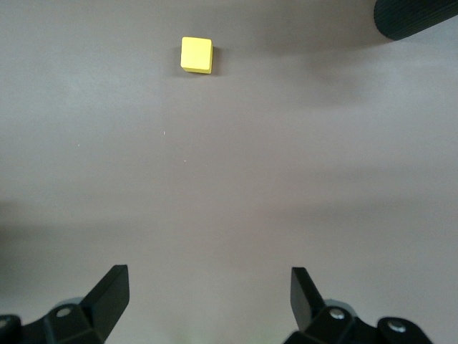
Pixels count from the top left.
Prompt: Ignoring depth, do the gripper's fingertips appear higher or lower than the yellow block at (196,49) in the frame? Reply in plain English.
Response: In the frame, the gripper's fingertips appear lower than the yellow block at (196,49).

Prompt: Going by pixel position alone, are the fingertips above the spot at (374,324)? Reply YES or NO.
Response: YES.

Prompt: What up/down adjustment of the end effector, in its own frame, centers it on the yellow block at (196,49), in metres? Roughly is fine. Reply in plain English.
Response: The up/down offset of the yellow block at (196,49) from the tool axis, in the end effector's frame, is 0.23 metres up.

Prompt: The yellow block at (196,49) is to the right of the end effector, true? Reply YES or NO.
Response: NO

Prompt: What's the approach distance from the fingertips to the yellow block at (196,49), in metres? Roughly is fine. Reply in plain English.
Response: The along-axis distance from the fingertips to the yellow block at (196,49) works out to 0.34 metres.

